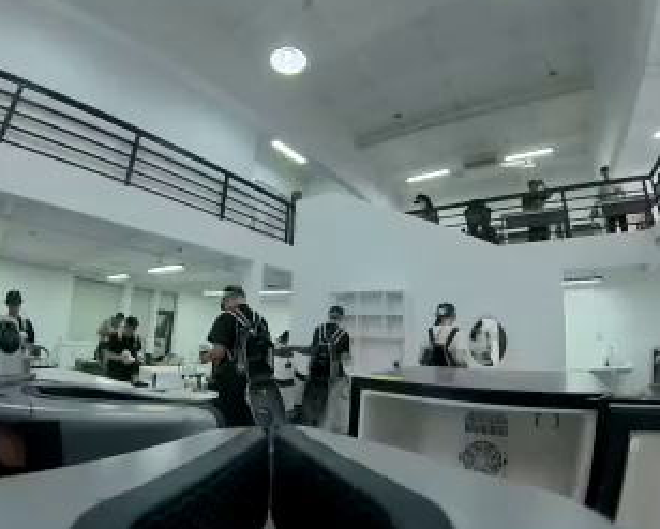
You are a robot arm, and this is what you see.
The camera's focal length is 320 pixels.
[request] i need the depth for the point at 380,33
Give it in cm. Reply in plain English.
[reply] The distance between the lens and the point at 380,33 is 403.7cm.
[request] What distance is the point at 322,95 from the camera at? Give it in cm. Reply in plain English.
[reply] Along the camera's viewing axis, the point at 322,95 is 522.9cm out.
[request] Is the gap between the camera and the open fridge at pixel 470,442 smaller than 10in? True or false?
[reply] false
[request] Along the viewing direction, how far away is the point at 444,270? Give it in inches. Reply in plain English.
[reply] From where the picture was taken, the point at 444,270 is about 157.7in away.
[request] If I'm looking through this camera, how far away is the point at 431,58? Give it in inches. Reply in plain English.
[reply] The point at 431,58 is at a depth of 176.6in.
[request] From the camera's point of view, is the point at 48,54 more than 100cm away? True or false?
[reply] true
